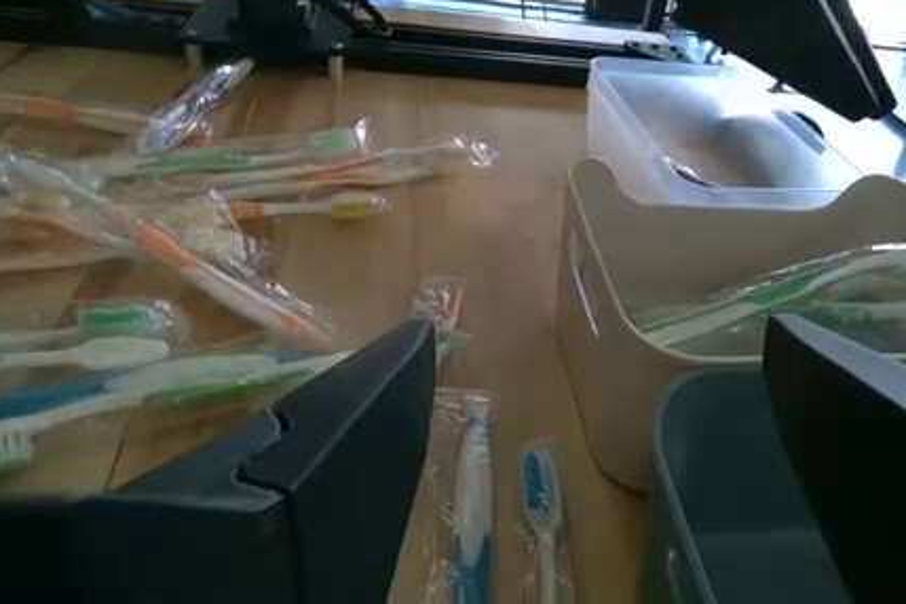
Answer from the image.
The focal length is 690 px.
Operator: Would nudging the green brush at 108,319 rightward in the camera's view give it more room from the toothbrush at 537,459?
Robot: No.
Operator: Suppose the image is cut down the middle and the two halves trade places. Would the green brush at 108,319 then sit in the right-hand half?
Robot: Yes.
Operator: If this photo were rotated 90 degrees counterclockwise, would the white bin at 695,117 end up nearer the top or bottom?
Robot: Top.
